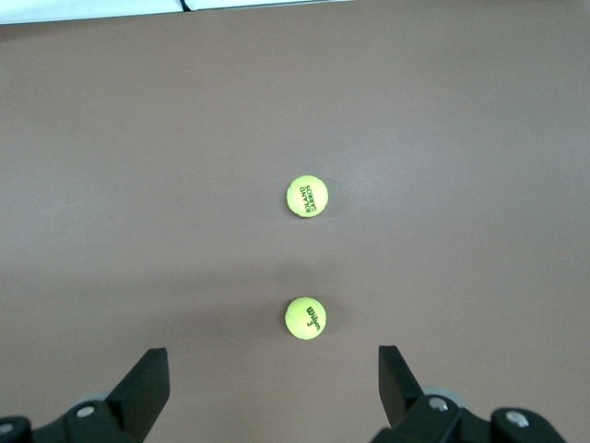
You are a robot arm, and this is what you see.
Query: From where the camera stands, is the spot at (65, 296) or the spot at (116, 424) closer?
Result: the spot at (116, 424)
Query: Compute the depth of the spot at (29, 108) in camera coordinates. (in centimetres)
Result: 62.6 cm
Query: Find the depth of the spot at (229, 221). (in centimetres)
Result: 62.7 cm
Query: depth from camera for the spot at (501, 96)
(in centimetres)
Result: 61.3 cm
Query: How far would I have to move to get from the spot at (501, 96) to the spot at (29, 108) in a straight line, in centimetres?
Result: 83.1 cm
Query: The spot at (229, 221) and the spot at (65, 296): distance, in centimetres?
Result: 32.5 cm
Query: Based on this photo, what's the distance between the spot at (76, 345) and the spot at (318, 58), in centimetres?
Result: 66.8 cm
